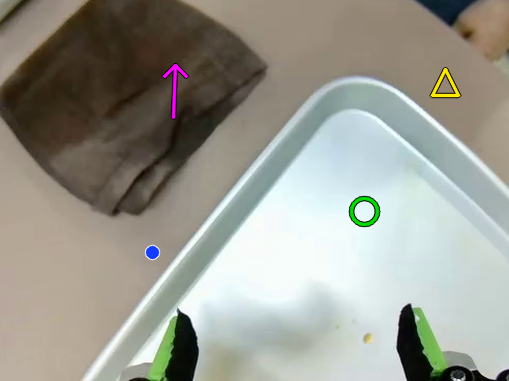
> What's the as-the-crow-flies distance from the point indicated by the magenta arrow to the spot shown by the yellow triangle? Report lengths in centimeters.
22.3
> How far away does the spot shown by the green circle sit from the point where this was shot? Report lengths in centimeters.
25.8
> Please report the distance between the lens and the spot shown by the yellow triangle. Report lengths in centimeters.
28.9
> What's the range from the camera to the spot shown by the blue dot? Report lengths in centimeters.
24.4
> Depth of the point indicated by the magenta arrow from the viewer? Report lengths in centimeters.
26.0
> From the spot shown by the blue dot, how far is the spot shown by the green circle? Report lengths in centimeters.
14.9
